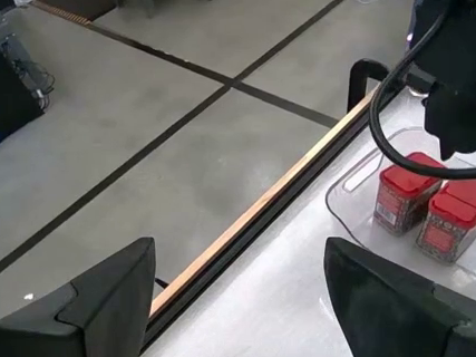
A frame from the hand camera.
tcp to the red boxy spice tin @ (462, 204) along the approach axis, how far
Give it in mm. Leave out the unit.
256

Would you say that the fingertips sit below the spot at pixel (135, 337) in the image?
No

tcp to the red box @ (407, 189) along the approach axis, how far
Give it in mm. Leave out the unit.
286

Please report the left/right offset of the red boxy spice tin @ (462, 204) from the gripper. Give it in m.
0.255 to the right

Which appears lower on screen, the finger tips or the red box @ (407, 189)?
The finger tips

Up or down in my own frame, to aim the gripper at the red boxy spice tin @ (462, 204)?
down

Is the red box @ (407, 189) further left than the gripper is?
No

